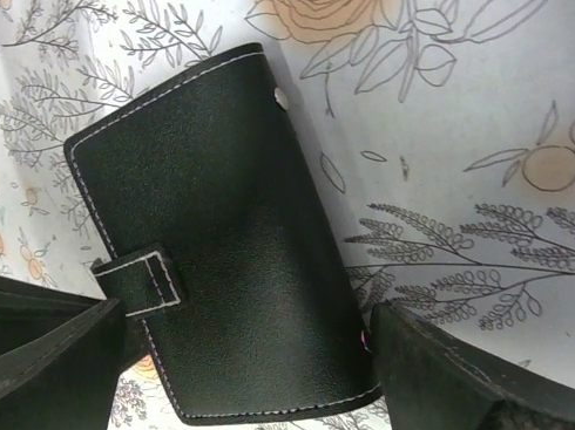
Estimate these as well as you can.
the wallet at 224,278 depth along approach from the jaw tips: 8 millimeters
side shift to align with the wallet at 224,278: left 7 millimeters
